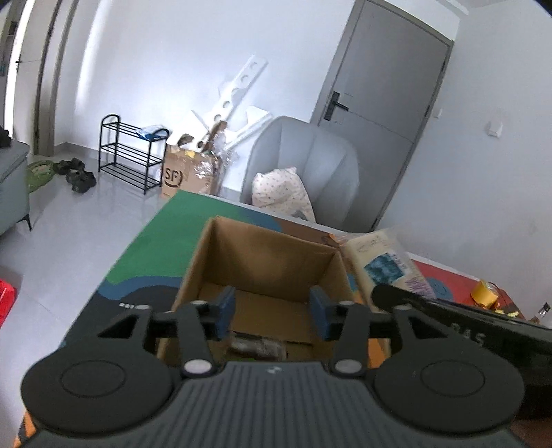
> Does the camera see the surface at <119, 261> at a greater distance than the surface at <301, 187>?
No
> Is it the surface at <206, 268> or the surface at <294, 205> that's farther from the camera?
surface at <294, 205>
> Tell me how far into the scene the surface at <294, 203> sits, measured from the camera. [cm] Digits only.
103.1
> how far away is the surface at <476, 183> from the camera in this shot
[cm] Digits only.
105.7
